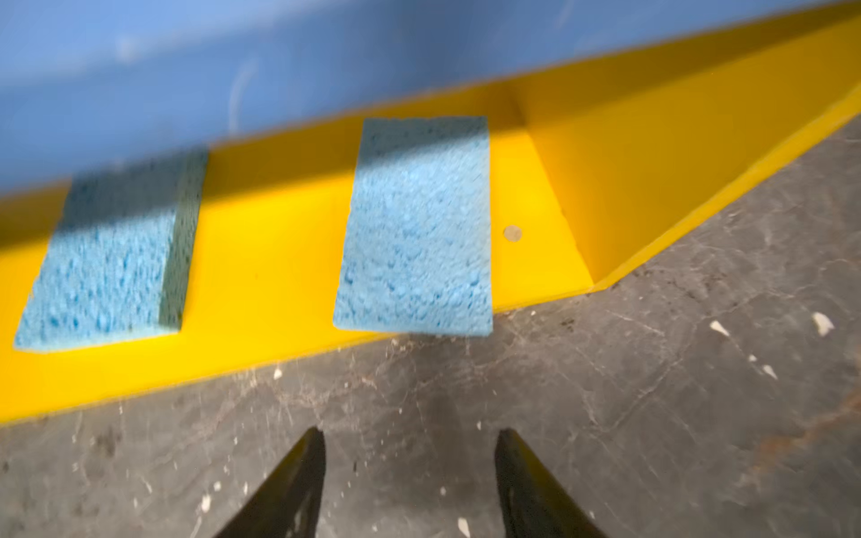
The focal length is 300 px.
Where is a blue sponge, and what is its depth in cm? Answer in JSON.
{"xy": [414, 284], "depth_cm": 14.6}
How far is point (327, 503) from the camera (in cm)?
13.7
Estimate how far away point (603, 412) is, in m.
0.141
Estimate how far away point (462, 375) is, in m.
0.152
